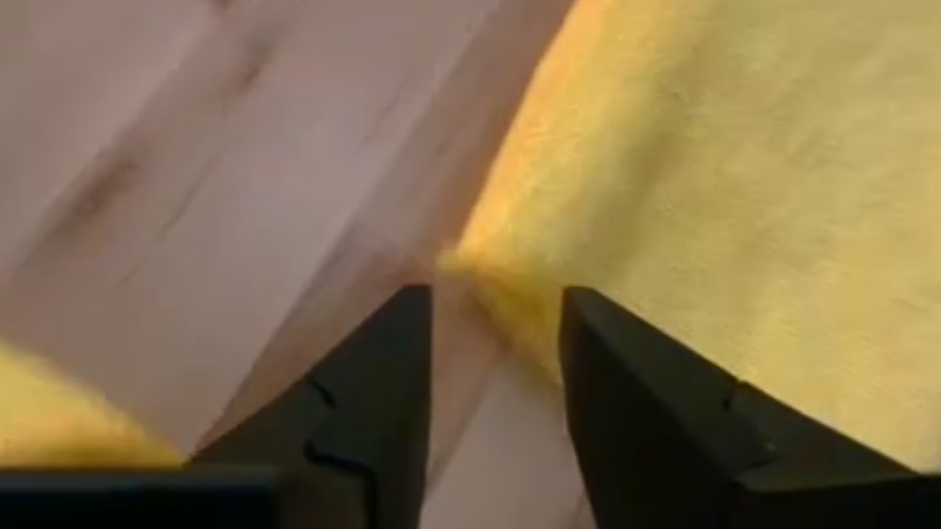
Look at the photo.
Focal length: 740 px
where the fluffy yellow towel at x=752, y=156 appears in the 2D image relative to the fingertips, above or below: above
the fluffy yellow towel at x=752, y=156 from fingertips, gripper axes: 6.5 cm right, 0.3 cm up, 7.6 cm forward
